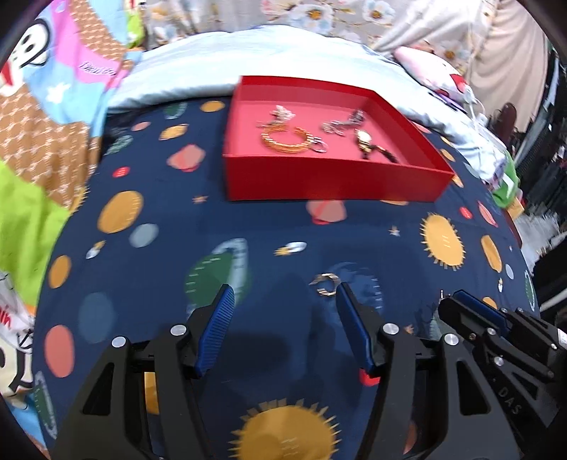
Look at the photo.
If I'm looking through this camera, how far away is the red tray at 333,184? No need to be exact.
7 inches
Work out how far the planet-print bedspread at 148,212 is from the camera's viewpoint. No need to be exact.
7 inches
